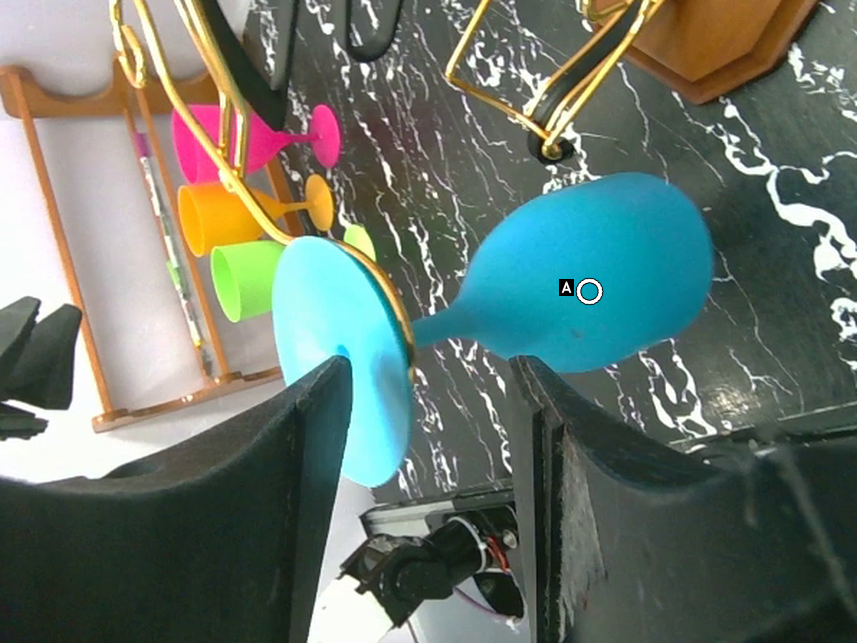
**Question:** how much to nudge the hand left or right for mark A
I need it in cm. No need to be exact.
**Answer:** 5 cm right, roughly.

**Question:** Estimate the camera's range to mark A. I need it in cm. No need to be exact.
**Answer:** Somewhere near 19 cm.

